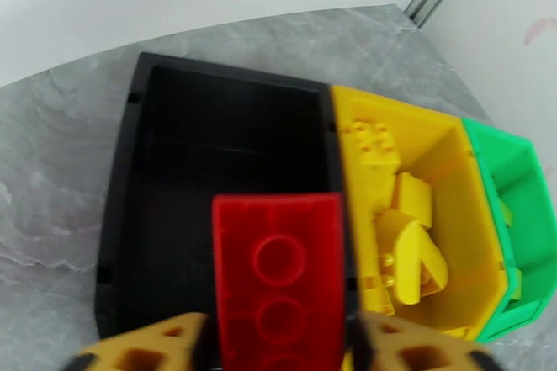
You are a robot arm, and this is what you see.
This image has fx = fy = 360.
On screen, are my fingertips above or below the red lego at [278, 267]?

below

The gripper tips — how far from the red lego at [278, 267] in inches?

0.9

